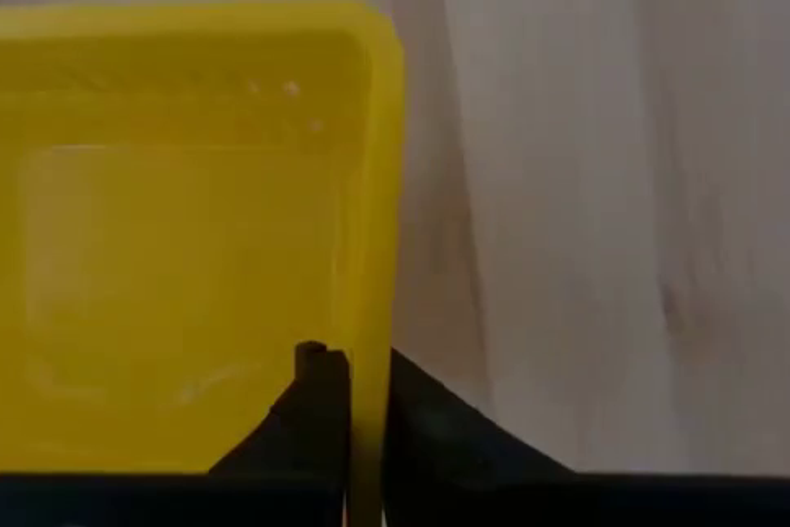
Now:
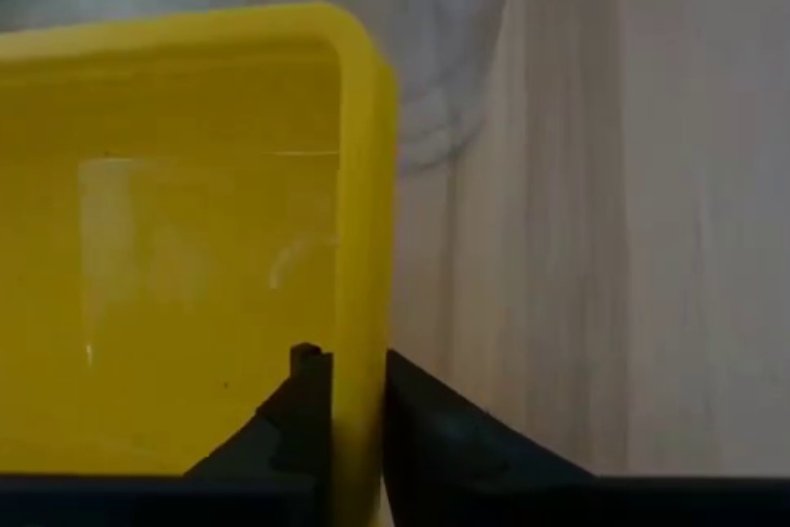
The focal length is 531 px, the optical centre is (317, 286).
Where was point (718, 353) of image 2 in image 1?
out of view
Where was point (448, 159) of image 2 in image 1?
out of view
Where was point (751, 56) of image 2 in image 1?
out of view
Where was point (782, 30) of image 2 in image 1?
out of view
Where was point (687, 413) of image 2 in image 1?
out of view
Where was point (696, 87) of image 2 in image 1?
out of view
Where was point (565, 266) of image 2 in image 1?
out of view
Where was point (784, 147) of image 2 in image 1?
out of view
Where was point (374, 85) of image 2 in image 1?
moved
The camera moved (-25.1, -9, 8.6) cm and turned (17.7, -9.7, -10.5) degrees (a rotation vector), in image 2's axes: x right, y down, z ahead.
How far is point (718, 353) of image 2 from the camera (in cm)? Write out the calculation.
Match in image 1: out of view, so can't triangulate
Depth by eye: about 14.1 cm
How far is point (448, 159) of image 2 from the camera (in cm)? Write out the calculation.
Match in image 1: out of view, so can't triangulate
Depth by eye: about 17.6 cm
